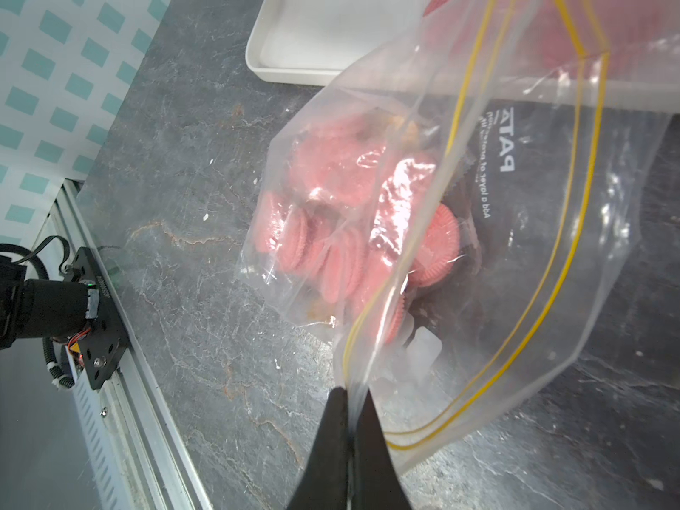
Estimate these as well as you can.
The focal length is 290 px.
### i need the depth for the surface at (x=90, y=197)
~46.4 cm.

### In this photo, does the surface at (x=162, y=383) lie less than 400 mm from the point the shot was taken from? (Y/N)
Y.

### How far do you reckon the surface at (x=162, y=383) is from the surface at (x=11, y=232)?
~50.6 cm.

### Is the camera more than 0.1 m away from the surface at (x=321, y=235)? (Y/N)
Y.

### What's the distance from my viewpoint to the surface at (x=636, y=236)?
~13.2 cm.

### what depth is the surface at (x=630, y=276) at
~13.1 cm.

